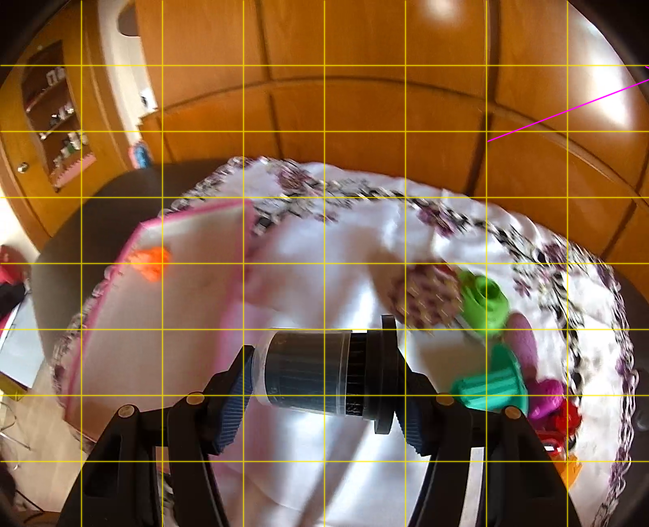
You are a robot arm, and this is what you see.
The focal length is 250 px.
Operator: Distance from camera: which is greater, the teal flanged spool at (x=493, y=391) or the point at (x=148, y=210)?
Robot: point at (x=148, y=210)
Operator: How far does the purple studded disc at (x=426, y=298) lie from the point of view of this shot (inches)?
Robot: 7.3
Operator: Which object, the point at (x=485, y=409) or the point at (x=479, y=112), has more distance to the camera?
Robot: point at (x=479, y=112)
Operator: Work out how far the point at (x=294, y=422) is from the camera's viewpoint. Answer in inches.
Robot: 6.3
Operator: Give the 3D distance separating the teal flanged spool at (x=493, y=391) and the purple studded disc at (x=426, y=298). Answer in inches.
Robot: 3.6
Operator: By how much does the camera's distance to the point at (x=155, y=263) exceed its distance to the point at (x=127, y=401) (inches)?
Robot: 3.6
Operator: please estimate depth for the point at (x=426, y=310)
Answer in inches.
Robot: 7.4
